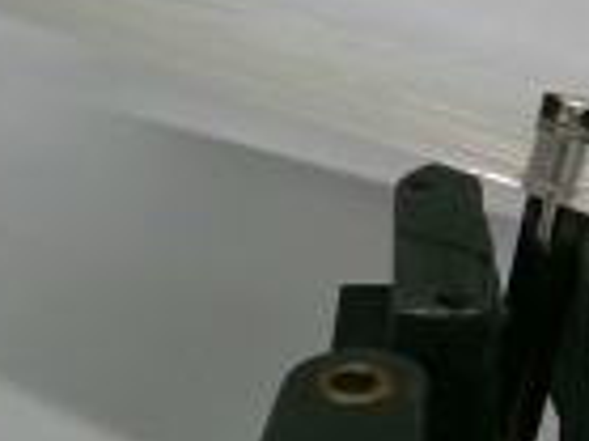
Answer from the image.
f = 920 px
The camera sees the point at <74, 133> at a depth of 38.6 cm.
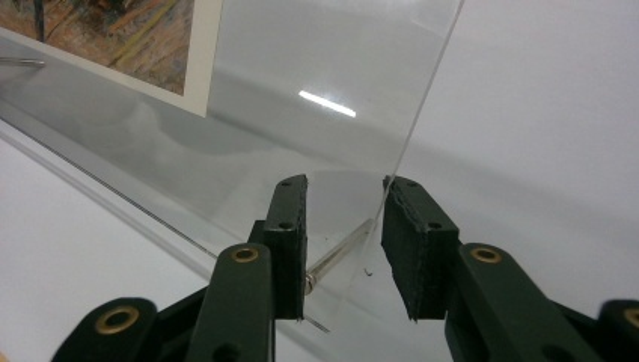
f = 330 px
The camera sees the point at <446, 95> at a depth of 22.6 cm.
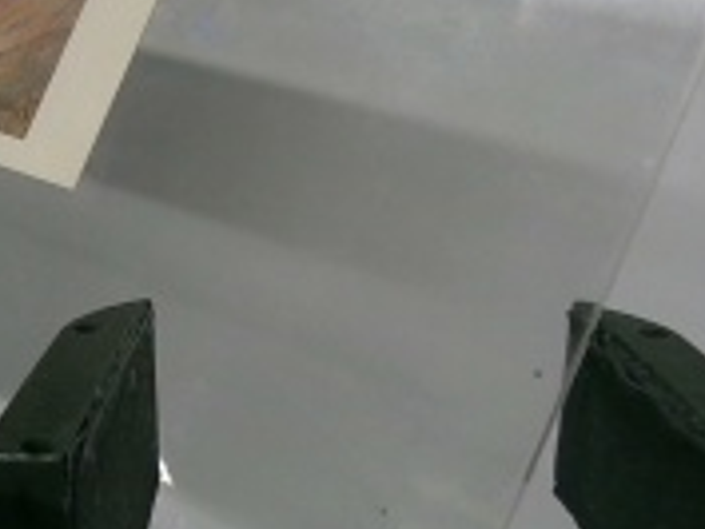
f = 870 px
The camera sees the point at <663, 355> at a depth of 9.1 cm.
